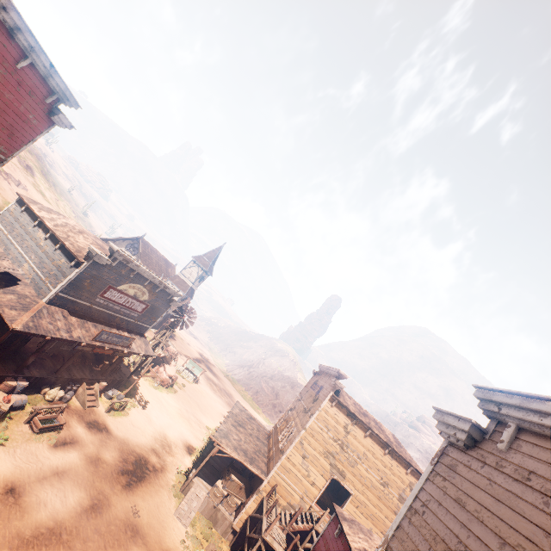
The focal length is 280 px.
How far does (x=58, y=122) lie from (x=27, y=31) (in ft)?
14.0

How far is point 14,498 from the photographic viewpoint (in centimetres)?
1054

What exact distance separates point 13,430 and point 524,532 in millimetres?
18361

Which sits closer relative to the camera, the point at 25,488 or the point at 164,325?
the point at 25,488

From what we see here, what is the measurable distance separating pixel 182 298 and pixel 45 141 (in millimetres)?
70712

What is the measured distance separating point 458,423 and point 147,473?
61.3 ft

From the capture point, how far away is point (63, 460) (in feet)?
44.1

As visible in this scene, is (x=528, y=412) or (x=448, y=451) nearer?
(x=528, y=412)

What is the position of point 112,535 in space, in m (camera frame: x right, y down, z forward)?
(-7.21, 11.48, 12.18)

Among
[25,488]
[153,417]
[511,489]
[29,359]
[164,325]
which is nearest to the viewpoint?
[511,489]

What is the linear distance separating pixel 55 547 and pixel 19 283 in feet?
40.3

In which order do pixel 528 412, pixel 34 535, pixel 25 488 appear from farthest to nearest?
1. pixel 25 488
2. pixel 34 535
3. pixel 528 412

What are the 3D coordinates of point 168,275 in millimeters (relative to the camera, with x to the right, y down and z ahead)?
(-20669, -83, 53125)

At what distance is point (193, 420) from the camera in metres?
28.6

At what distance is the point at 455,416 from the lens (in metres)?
5.93

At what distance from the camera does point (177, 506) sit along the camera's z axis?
16.6 metres

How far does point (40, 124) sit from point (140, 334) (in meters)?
16.5

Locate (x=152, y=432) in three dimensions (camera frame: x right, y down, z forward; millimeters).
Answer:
(-9428, 12075, 21172)

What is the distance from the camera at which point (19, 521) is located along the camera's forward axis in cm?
1004

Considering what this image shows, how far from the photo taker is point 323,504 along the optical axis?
1967 centimetres

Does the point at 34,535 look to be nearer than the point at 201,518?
Yes

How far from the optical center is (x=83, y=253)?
16469 mm

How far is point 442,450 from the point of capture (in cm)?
605
